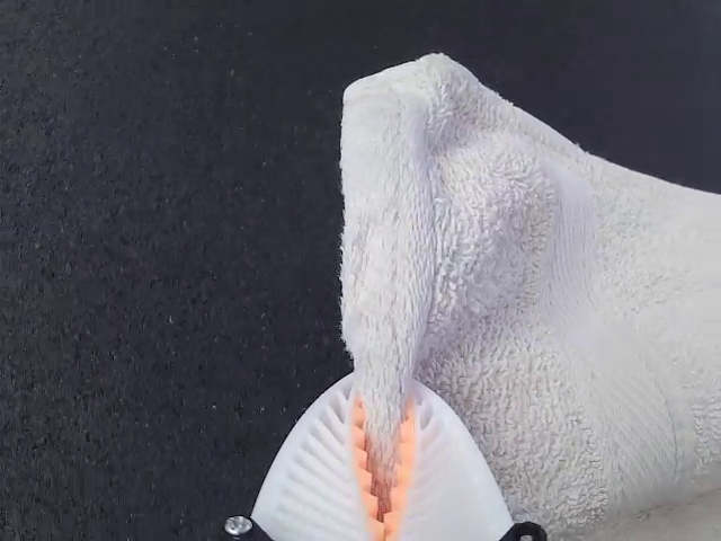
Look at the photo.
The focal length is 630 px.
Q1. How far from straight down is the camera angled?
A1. 20°

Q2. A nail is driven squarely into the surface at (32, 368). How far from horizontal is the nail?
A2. 90°

